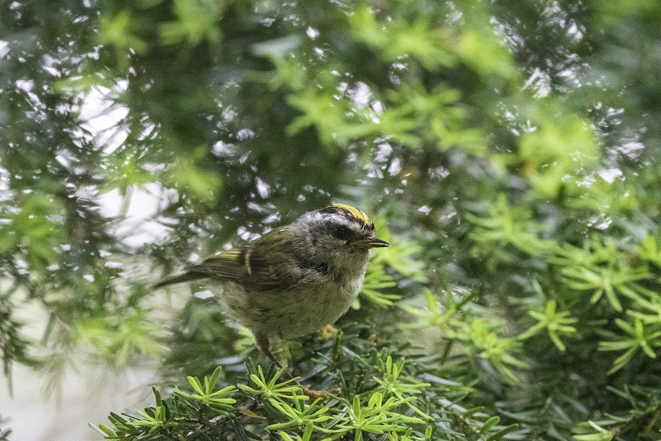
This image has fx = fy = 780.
[request] Would the bird @ (293,273) go between two walls 0.7 in apart?
[reply] No.
[request] From the image, estimate how long the bird @ (293,273) really is. In inches, please. Digits only.
[reply] 3.5
[request] depth of the bird @ (293,273)
In inches, please. Digits only.
[reply] 12.1
